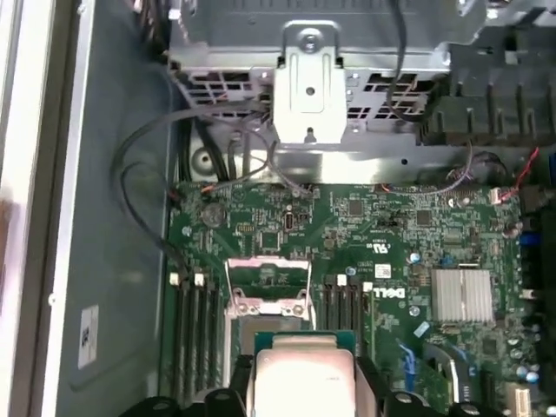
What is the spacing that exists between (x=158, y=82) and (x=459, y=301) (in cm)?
30.1

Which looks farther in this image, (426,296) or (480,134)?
(426,296)

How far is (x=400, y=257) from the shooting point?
292 millimetres

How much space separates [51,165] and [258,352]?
123 millimetres

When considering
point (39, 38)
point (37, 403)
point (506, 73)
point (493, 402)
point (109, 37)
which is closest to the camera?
point (37, 403)

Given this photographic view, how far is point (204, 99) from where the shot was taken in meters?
0.28

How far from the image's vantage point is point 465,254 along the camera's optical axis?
29.1 cm

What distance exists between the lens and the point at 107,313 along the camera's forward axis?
8.02 inches

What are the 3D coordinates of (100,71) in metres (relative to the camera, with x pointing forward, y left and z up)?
(0.184, 0.096, 0.076)

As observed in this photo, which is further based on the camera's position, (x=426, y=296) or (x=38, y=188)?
(x=426, y=296)

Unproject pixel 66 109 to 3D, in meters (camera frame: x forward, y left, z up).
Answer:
(0.158, 0.098, 0.048)

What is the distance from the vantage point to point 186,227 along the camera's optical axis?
30.0cm

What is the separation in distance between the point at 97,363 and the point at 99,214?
86mm

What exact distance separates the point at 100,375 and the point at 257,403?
114 millimetres

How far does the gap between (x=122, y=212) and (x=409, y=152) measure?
9.84 inches

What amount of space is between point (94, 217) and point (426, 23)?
9.57 inches

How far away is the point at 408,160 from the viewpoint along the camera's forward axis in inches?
12.51

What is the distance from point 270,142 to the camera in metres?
0.32

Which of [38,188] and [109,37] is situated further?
[109,37]

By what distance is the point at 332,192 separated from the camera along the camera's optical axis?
0.990 ft

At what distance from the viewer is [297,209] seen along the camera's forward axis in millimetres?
300

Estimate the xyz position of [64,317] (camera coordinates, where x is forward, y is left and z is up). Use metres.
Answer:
(0.147, 0.092, -0.045)

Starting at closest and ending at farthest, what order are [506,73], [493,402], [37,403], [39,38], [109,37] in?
[37,403], [39,38], [109,37], [506,73], [493,402]
